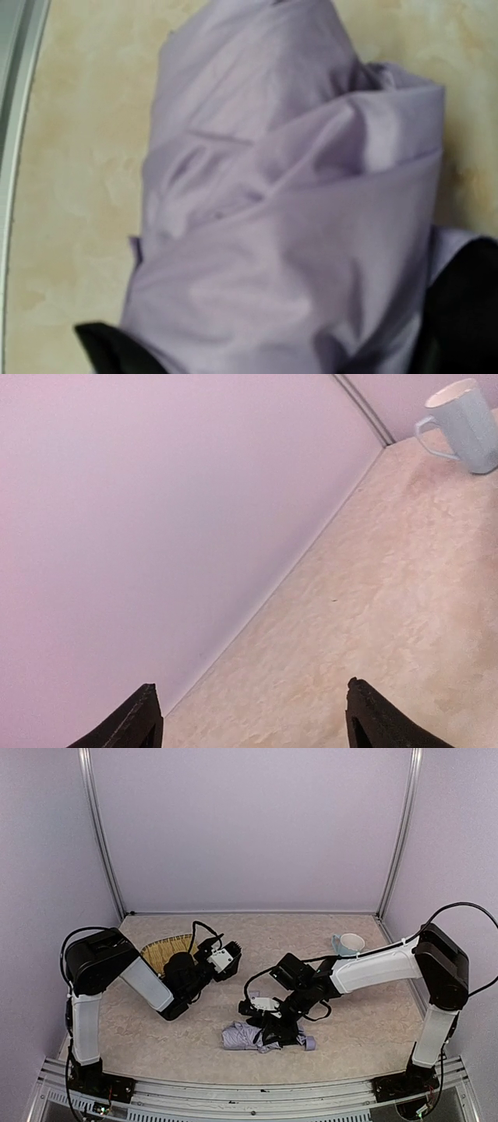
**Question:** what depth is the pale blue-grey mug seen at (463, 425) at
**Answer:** The pale blue-grey mug seen at (463, 425) sits about 22.3 cm away.

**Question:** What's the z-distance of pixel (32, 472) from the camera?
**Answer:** I'd estimate 34.9 cm.

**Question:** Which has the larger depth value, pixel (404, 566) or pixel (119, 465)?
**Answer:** pixel (119, 465)

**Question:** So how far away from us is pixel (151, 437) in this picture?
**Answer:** Maybe 43.1 cm.

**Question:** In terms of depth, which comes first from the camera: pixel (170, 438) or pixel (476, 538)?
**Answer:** That's pixel (476, 538).

